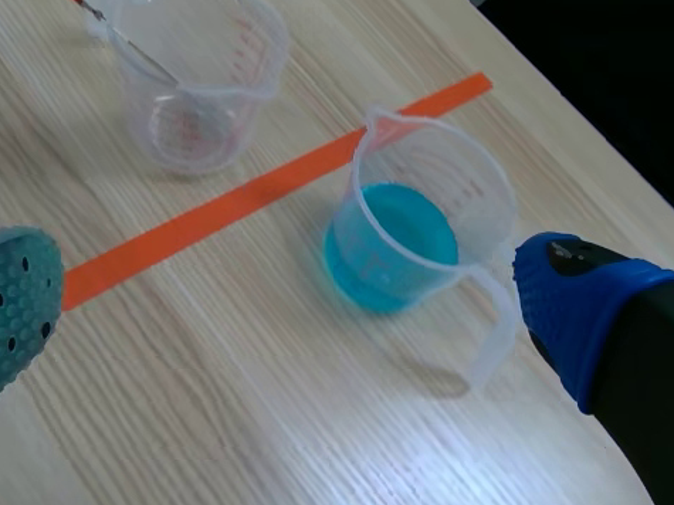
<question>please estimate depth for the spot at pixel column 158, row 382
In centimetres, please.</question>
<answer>Approximately 29 centimetres.</answer>
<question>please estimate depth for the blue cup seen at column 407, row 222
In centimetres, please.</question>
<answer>Approximately 35 centimetres.</answer>
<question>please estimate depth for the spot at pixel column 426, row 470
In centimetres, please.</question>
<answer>Approximately 31 centimetres.</answer>
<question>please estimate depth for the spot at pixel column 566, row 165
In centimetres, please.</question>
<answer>Approximately 46 centimetres.</answer>
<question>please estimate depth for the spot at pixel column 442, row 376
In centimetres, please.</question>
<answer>Approximately 34 centimetres.</answer>
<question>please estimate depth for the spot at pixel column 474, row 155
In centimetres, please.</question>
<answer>Approximately 31 centimetres.</answer>
